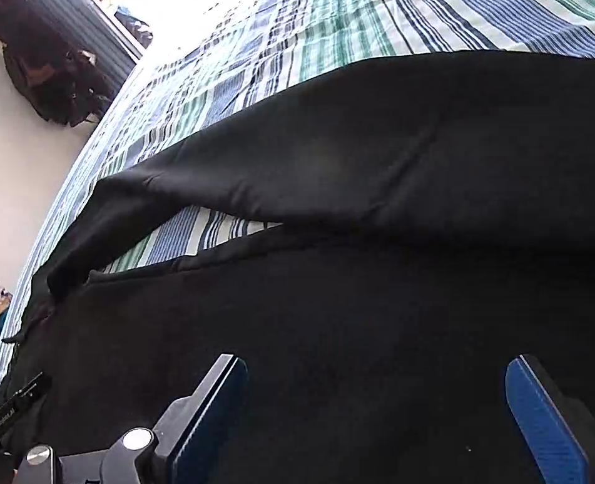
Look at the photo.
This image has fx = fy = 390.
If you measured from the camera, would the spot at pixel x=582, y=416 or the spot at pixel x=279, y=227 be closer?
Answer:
spot at pixel x=582, y=416
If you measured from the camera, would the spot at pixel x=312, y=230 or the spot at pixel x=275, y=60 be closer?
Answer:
spot at pixel x=312, y=230
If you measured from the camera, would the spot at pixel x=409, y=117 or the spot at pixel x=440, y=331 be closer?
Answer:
spot at pixel x=440, y=331
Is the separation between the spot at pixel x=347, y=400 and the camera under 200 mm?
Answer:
Yes
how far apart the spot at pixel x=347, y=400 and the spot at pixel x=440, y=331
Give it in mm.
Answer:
43
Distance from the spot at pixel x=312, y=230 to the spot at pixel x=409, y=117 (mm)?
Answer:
81
